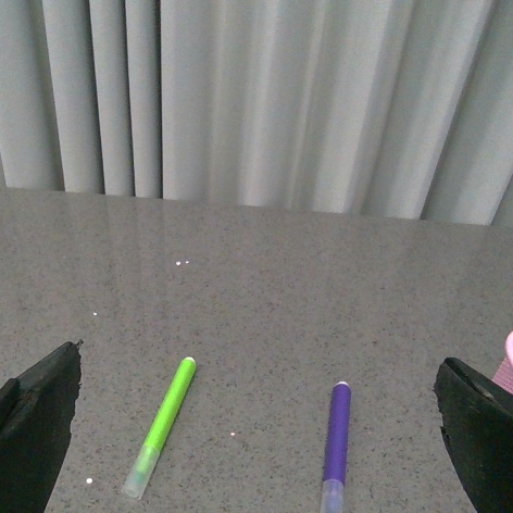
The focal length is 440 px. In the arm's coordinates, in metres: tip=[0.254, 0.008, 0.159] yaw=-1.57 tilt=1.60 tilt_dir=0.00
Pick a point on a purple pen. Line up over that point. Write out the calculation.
Purple pen: at (336, 436)
Going straight down, the gripper lands: below the picture
Offset right in the picture: about 0.094 m
Offset up in the picture: about 0.160 m
Picture right, in the arm's axes = (cos(yaw), sin(yaw)) = (cos(-1.57), sin(-1.57)) = (0.001, -1.000)
Picture up, in the arm's axes = (-sin(yaw), cos(yaw)) = (1.000, 0.001)
Move = offset right * picture right + offset up * picture up = 0.094 * (0.001, -1.000) + 0.160 * (1.000, 0.001) = (0.160, -0.094) m
Target = tip + move = (0.254, 0.008) + (0.160, -0.094) = (0.414, -0.086) m
Distance to move = sqrt(0.160^2 + (-0.094)^2) = 0.186 m
Lined up before the move (within 0.02 m)? 0.186 >= 0.02, so no
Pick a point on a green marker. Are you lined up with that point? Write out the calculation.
Green marker: at (163, 425)
Going straight down, the gripper lands: below the picture
Offset right in the picture: about -0.044 m
Offset up in the picture: about 0.167 m
Picture right, in the arm's axes = (cos(yaw), sin(yaw)) = (cos(-1.57), sin(-1.57)) = (0.001, -1.000)
Picture up, in the arm's axes = (-sin(yaw), cos(yaw)) = (1.000, 0.001)
Move = offset right * picture right + offset up * picture up = -0.044 * (0.001, -1.000) + 0.167 * (1.000, 0.001) = (0.167, 0.044) m
Target = tip + move = (0.254, 0.008) + (0.167, 0.044) = (0.421, 0.052) m
Distance to move = sqrt(0.167^2 + 0.044^2) = 0.173 m
Lined up (within 0.02 m)? 0.173 >= 0.02, so no
